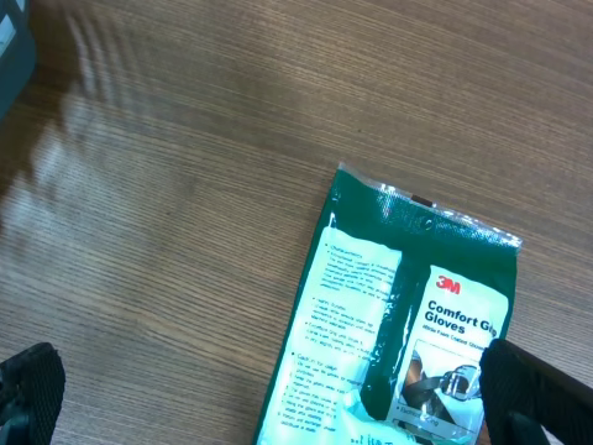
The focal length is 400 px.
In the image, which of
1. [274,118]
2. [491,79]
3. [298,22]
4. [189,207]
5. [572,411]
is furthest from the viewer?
[491,79]

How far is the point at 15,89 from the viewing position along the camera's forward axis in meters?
0.237

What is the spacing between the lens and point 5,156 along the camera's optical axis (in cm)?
23.5

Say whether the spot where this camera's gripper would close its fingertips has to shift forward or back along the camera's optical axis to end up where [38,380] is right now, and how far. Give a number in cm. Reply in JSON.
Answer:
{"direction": "back", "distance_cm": 1.7}

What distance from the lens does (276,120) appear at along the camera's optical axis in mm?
273

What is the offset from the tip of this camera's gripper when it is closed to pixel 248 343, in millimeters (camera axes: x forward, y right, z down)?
(143, -22, 38)

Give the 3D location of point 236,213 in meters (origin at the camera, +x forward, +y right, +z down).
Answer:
(0.254, -0.039, -0.006)

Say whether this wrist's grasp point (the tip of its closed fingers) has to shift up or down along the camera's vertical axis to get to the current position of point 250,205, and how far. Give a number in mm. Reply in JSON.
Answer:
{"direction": "up", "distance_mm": 45}

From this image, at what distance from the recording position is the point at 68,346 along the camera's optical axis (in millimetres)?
219

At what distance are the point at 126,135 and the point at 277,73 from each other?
0.111m

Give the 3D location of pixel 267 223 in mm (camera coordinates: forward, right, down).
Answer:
(256, -19, 0)

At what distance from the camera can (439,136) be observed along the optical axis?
0.295 metres

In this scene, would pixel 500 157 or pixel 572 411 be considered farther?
pixel 500 157

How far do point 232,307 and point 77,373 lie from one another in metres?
0.094

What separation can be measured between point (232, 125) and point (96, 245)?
11.5 cm

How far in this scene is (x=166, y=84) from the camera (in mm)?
264

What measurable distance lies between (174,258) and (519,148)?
25.9 centimetres

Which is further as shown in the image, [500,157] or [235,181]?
[500,157]

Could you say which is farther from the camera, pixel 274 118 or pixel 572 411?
pixel 274 118

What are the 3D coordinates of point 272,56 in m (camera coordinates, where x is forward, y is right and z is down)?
(0.284, -0.018, -0.118)

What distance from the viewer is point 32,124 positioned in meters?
0.242

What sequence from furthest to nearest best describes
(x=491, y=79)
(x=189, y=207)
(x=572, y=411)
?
(x=491, y=79)
(x=189, y=207)
(x=572, y=411)

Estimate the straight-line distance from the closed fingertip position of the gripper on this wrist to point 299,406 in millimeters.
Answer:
142

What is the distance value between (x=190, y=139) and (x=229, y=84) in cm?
4.8

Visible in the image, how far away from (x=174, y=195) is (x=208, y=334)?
0.288 ft

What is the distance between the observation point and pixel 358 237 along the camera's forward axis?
0.254m

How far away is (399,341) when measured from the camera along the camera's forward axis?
0.784 ft
